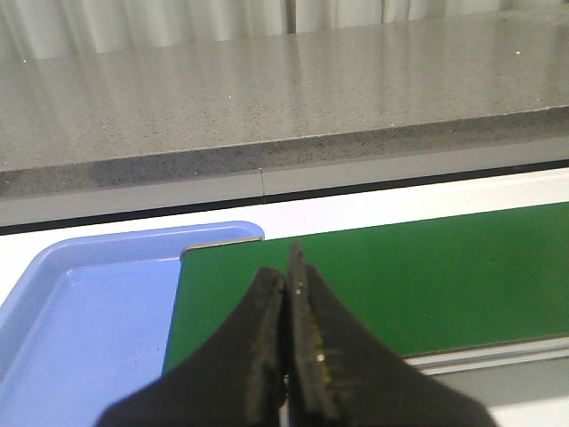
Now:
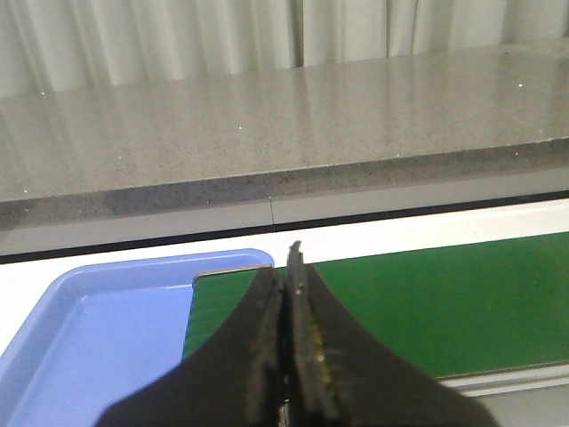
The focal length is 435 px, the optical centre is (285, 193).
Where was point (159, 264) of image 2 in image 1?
[146, 237]
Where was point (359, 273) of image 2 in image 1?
[350, 246]
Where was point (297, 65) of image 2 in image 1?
[289, 31]
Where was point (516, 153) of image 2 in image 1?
[513, 122]
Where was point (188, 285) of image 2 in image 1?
[176, 258]
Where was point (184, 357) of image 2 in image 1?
[170, 331]
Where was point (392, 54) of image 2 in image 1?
[387, 20]
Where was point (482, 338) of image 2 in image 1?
[474, 311]
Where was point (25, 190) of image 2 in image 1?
[6, 162]
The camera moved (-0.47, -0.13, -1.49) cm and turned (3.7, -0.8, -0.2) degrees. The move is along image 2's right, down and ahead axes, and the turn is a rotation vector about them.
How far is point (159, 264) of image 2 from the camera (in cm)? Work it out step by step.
Same point in image 1: (146, 237)
Lens distortion: small
Without the rotation = (146, 237) rotated by (-3.7, 0.8, 0.2) degrees = (151, 265)
Disparity in x = 151 - 159 = -8 px, too small to triangulate
Estimated depth: about 52.2 cm
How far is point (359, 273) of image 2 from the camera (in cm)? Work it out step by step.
Same point in image 1: (350, 246)
Lens distortion: small
Without the rotation = (350, 246) rotated by (-3.7, 0.8, 0.2) degrees = (357, 275)
Disparity in x = 357 - 359 = -2 px, too small to triangulate
Estimated depth: about 41.5 cm
